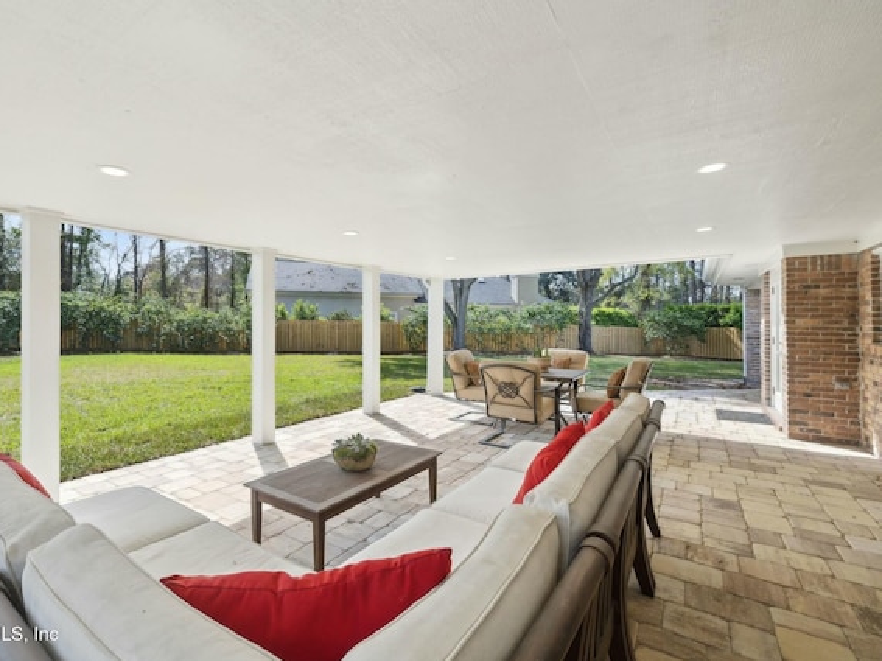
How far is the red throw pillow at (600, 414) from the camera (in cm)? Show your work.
Edge pixels: (585, 428), (615, 401)
Actual span ≈ 24.9 cm
Apparent span = √((615 − 585)² + (428 − 401)²) = 40 px
Focal length ≈ 440 px
Depth = focal length × actual span ÷ apparent span = 440 × 24.9 ÷ 40 = 273.9 cm
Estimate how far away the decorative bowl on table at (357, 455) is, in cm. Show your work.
Edge pixels: (331, 452), (378, 452)
Actual span ≈ 29.6 cm
Apparent span = 378 − 331 = 47 px
Depth = focal length × actual span ÷ apparent span = 440 × 29.6 ÷ 47 = 277.1 cm
